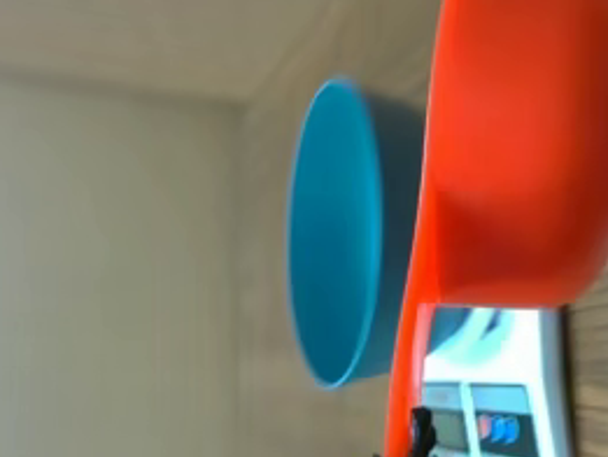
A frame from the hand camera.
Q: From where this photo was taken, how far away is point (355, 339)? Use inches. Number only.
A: 17.7
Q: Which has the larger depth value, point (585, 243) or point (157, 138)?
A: point (157, 138)
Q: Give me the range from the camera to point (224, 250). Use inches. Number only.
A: 45.7
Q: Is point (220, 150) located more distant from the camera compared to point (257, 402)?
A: yes
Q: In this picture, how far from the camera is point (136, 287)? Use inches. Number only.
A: 43.9
